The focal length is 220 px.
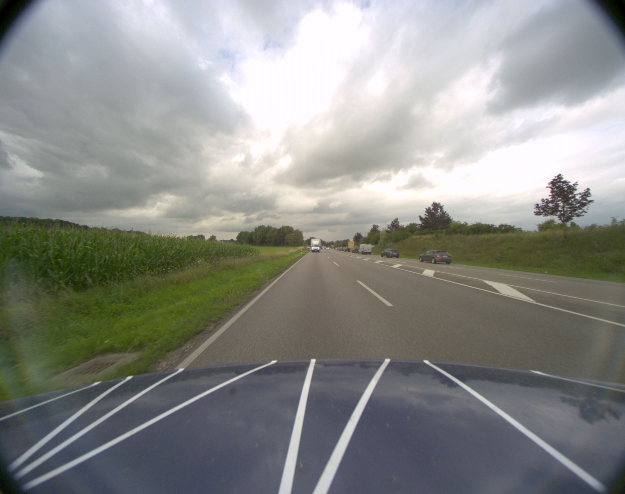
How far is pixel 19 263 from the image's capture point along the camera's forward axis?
5.53 metres

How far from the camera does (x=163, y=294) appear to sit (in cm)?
757

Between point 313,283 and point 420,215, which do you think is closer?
point 313,283

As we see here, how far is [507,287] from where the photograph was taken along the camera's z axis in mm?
8720

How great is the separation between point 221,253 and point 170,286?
24.8ft

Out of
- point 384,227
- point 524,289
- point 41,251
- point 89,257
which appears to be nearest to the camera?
point 41,251

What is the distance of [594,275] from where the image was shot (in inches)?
556

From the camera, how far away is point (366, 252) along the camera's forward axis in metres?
49.1

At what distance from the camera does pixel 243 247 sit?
23992mm

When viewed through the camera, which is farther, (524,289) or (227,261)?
(227,261)

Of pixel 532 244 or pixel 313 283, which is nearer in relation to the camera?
pixel 313 283

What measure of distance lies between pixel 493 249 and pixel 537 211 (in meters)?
5.33

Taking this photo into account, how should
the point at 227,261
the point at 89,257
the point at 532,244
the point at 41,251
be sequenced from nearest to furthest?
the point at 41,251 < the point at 89,257 < the point at 227,261 < the point at 532,244

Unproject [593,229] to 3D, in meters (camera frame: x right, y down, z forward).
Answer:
(25.77, -1.88, 20.22)

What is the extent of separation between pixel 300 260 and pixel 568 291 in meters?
19.9

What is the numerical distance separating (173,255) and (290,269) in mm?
7775

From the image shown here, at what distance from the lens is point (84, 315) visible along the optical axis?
5.10 meters

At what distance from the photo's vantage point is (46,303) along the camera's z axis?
18.2 ft

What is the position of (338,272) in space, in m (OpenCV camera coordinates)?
(1.55, 1.44, 13.49)

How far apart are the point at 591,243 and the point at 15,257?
30608 mm

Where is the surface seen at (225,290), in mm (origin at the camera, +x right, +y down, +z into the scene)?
(-3381, 1577, 8383)

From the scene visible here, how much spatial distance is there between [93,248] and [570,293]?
16633 millimetres

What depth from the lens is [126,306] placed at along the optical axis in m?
5.97
